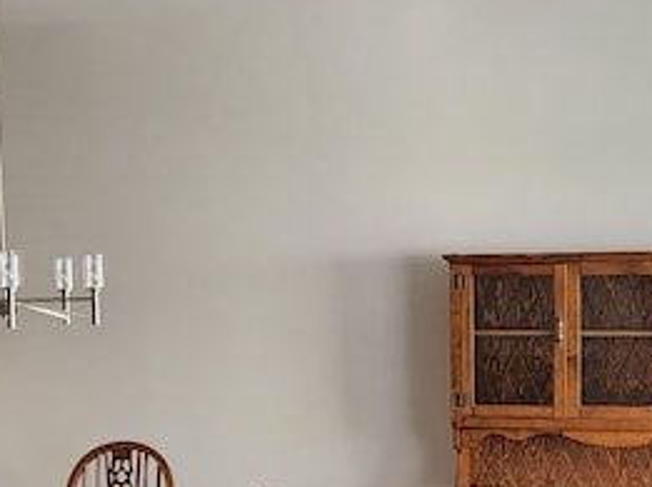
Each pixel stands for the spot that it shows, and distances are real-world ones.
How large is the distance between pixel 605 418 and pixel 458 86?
1352 millimetres

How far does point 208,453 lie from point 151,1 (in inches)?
68.6

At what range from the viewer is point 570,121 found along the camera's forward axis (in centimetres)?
379

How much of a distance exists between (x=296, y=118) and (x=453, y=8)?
0.72m

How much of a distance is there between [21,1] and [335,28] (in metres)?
1.15

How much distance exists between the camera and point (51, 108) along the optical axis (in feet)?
14.4

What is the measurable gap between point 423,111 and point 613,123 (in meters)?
0.70

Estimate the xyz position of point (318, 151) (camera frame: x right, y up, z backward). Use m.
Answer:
(-0.02, 0.35, -4.06)

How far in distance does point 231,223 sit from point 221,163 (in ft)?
0.78

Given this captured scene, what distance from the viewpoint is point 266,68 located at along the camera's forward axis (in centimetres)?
412

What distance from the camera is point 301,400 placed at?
13.2 ft

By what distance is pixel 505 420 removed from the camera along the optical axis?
3.52m

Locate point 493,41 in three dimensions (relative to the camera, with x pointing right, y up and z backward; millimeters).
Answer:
(620, 735, -3877)

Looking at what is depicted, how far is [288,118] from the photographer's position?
161 inches

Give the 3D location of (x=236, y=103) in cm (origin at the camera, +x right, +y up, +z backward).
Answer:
(-34, 53, -416)

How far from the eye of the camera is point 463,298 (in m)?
3.55

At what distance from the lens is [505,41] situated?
387 cm

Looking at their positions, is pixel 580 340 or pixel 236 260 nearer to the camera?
pixel 580 340

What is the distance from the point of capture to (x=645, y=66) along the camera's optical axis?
146 inches
